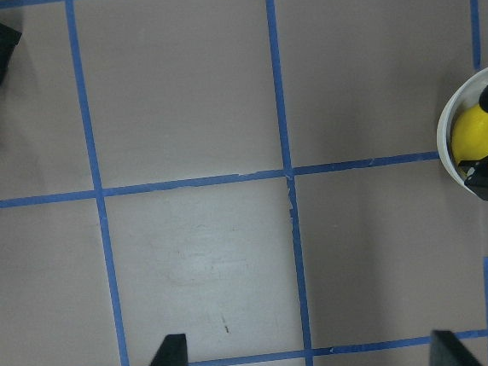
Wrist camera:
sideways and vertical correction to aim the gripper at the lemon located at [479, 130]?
Right by 21.1 centimetres, up by 10.0 centimetres

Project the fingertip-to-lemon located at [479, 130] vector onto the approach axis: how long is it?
About 29.3 centimetres

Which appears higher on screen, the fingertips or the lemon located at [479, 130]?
The lemon located at [479, 130]

